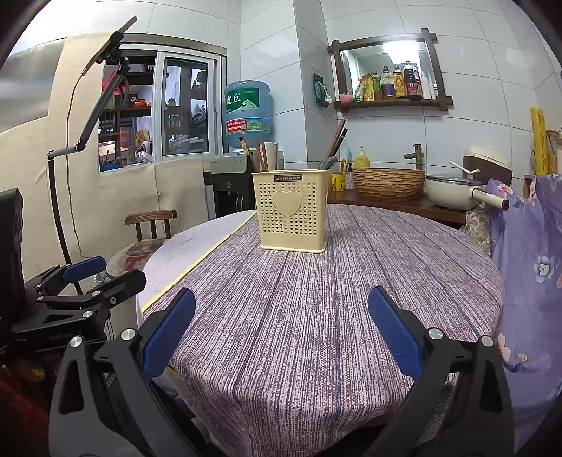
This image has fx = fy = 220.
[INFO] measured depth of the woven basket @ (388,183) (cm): 84.0
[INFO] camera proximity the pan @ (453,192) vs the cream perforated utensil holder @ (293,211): cream perforated utensil holder
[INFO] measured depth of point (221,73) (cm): 112.1
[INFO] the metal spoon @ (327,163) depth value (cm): 39.4
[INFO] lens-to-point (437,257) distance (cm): 33.4
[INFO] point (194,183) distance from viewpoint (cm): 114.3
